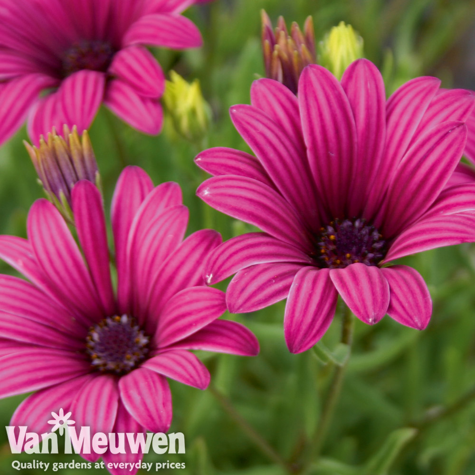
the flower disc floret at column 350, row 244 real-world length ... 12 millimeters
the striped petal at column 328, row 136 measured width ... 8 millimeters
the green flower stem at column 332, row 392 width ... 2 millimeters
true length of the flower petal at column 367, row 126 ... 25 millimeters
